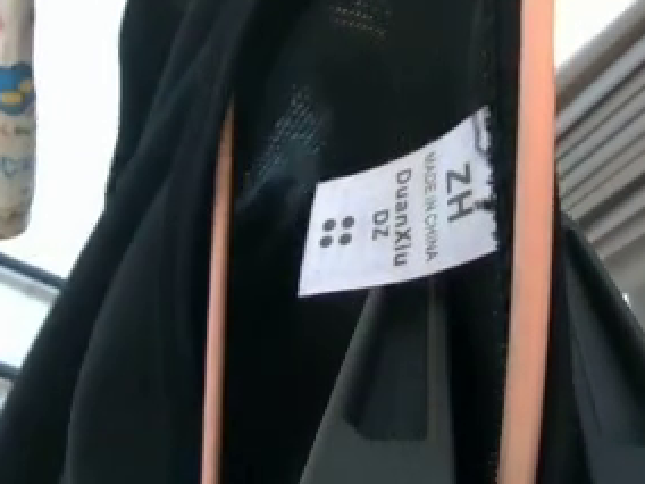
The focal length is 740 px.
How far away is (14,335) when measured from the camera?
1.111 m

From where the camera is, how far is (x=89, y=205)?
1.234 meters

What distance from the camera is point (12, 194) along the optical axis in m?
0.509

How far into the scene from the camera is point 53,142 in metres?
1.252

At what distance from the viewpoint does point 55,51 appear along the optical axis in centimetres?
132.0

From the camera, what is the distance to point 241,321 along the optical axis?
0.522 feet

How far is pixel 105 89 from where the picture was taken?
1.330 m
